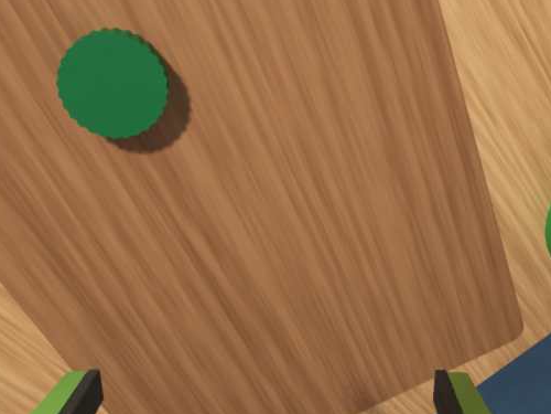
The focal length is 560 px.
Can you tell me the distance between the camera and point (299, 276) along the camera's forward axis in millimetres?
313

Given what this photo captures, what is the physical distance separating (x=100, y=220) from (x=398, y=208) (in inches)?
6.12

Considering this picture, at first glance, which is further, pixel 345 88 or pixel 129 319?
pixel 129 319

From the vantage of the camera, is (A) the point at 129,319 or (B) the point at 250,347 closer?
(A) the point at 129,319

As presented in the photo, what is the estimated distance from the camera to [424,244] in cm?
31.7

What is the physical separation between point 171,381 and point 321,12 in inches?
8.64

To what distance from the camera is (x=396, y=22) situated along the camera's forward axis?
263 millimetres

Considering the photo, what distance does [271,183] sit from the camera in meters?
0.287

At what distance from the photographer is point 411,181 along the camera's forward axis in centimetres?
29.9

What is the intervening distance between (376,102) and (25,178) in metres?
0.171

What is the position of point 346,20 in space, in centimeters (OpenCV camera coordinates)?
(3.3, -8.7, 25.9)

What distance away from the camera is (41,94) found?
0.253 metres

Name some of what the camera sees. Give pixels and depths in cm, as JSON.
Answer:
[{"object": "cap", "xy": [112, 83], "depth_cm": 24.0}]

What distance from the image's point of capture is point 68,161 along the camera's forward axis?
267 mm

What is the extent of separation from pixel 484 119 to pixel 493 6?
0.057 m

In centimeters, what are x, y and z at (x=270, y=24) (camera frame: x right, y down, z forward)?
(-0.2, -8.3, 25.5)

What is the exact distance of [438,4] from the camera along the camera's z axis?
26.2cm
